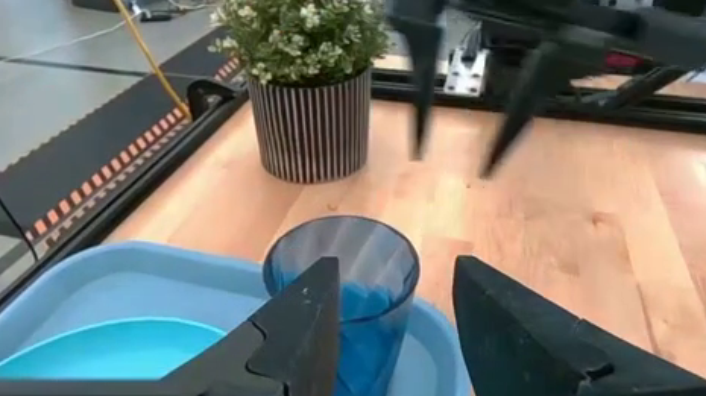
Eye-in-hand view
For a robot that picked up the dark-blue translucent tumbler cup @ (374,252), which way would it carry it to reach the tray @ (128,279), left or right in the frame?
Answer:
left
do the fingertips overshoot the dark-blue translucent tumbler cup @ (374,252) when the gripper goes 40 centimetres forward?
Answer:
yes
